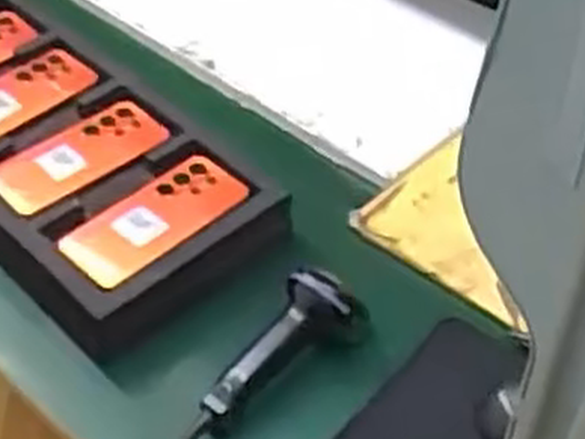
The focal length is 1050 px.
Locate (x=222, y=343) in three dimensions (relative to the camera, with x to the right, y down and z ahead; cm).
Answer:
(-6.1, 10.8, 92.2)

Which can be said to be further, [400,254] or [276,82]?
[276,82]

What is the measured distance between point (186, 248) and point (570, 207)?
64.5 centimetres

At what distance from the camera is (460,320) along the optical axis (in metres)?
0.941

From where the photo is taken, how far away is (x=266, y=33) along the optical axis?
5.321 feet

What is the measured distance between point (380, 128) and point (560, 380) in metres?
1.287

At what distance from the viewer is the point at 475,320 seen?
0.941 metres

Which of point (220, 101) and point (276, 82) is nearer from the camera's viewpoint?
point (220, 101)

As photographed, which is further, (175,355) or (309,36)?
(309,36)

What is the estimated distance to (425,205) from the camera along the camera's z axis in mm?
1044

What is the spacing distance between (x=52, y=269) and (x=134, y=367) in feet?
0.389

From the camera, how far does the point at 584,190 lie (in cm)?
33.2

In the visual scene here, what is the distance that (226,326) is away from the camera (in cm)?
92.9

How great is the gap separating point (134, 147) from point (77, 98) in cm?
9.0

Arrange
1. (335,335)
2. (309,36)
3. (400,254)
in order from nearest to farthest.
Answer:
(335,335) → (400,254) → (309,36)

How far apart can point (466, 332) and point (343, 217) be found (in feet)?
0.540

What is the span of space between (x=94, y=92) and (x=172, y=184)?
0.514ft

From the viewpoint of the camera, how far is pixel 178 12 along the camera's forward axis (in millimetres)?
1667

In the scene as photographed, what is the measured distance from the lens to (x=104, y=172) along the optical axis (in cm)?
102.1

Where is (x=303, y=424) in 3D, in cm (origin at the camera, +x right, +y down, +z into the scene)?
(0.9, 16.7, 86.0)

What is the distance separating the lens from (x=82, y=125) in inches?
41.66

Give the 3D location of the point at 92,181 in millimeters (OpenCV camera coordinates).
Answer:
(-193, -36, 1015)

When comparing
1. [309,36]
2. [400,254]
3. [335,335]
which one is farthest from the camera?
[309,36]
